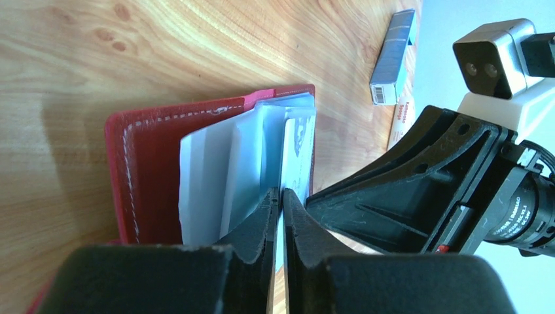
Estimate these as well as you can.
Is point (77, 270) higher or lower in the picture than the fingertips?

Lower.

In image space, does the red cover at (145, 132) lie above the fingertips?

Yes.

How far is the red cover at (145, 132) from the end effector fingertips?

Approx. 2.9 inches.

